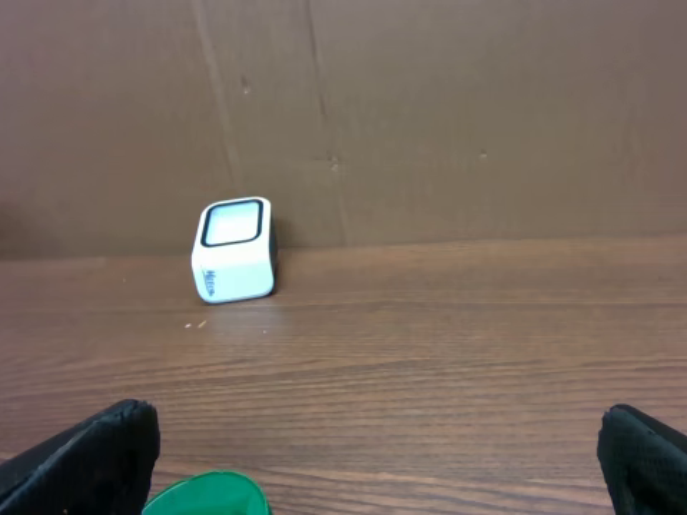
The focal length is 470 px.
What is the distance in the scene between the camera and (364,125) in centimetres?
58.6

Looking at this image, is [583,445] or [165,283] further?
[165,283]

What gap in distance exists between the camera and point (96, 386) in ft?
1.47

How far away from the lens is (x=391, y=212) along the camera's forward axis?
0.63 m

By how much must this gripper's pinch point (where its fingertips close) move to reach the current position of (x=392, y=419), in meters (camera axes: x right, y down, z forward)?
(0.030, 0.087, 0.251)

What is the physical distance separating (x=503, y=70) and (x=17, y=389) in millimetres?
601

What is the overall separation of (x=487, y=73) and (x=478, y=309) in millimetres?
275

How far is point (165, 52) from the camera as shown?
606 mm

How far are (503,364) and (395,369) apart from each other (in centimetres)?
9.1

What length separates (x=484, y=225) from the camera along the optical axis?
0.60m

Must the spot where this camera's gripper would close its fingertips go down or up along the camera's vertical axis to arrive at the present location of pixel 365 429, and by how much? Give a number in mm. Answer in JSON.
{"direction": "down", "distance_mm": 93}

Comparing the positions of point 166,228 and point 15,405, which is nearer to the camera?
point 15,405

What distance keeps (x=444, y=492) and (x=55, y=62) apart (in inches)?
27.98

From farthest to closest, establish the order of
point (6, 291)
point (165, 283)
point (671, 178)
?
1. point (6, 291)
2. point (165, 283)
3. point (671, 178)

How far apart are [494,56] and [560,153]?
14.0 centimetres

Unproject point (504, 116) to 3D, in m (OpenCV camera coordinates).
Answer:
(0.193, -0.169, 0.540)

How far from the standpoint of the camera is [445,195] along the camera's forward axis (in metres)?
0.60

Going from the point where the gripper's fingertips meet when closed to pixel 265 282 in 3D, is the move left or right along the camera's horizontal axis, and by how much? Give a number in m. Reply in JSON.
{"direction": "left", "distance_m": 0.096}

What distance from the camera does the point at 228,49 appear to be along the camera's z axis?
1.921 ft

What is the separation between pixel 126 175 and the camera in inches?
27.65

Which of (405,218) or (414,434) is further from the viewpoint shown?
(405,218)

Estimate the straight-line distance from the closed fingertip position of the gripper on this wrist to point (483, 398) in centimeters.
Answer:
28.4

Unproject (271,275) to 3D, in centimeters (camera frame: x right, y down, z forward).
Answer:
(-8.2, 2.1, 54.5)

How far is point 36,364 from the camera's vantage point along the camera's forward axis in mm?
501

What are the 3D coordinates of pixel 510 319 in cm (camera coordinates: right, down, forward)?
(16.2, 6.0, 43.8)

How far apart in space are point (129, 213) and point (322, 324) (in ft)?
1.36

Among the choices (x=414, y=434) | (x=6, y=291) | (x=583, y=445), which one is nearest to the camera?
(x=583, y=445)
